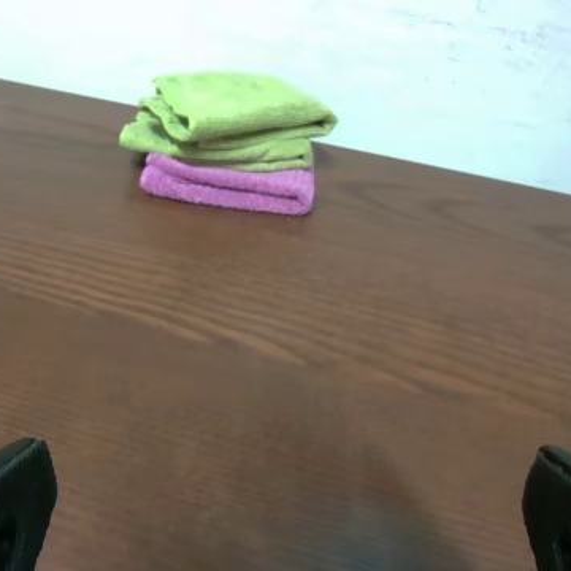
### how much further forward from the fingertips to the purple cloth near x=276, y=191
0.374 meters

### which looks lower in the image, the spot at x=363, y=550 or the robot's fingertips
The spot at x=363, y=550

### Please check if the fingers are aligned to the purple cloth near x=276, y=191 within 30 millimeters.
No

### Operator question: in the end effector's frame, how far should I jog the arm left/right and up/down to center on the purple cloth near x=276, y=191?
Left by 0.009 meters, down by 0.052 meters

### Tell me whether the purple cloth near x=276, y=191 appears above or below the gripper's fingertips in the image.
Above

